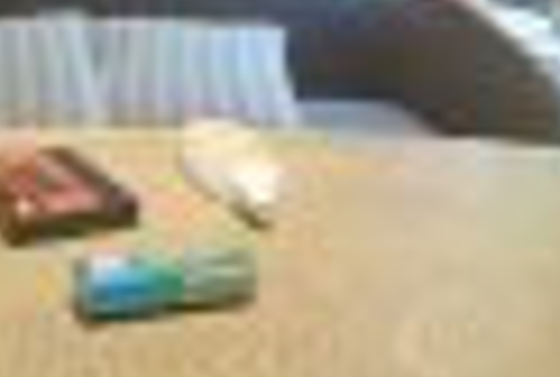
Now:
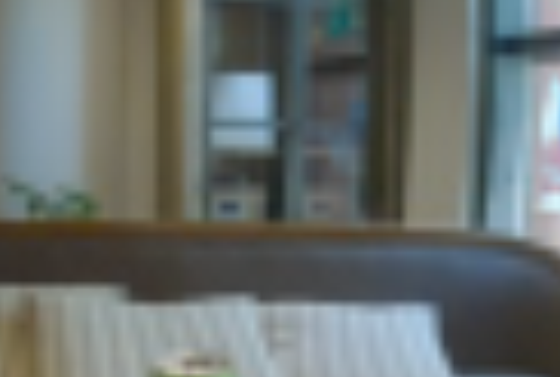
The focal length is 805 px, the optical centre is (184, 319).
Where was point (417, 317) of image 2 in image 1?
[261, 36]
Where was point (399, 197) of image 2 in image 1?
out of view
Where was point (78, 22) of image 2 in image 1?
out of view
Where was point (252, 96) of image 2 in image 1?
out of view
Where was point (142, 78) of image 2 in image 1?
out of view
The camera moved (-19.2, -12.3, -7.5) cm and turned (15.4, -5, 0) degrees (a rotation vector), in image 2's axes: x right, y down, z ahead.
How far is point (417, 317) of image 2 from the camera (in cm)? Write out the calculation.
Same point in image 1: (261, 36)
Lens distortion: too large to triangulate
Estimated depth ≈ 154.6 cm
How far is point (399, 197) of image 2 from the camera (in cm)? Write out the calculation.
Same point in image 1: out of view, so can't triangulate
Estimated depth ≈ 283.7 cm
